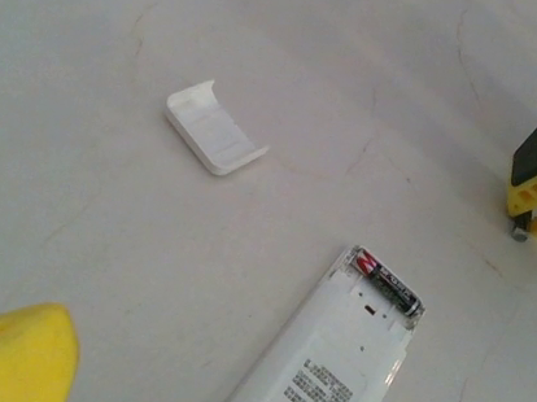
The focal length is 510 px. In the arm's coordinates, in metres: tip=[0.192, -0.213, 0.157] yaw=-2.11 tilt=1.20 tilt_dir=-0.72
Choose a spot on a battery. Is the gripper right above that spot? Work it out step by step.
Battery: at (384, 280)
Where the gripper would land: below the image
Offset right in the image ≈ 0.091 m
Offset up in the image ≈ 0.082 m
Image right, in the arm's axes = (cos(yaw), sin(yaw)) = (cos(-2.11), sin(-2.11)) = (-0.513, -0.858)
Image up, in the arm's axes = (-sin(yaw), cos(yaw)) = (0.858, -0.513)
Move = offset right × image right + offset up × image up = 0.091 × (-0.513, -0.858) + 0.082 × (0.858, -0.513) = (0.024, -0.120) m
New position = tip + move = (0.192, -0.213) + (0.024, -0.120) = (0.216, -0.333) m
Length of the move = √(0.024² + (-0.120)²) = 0.122 m
Lined up (within 0.02 m)? 0.122 ≥ 0.02, so no
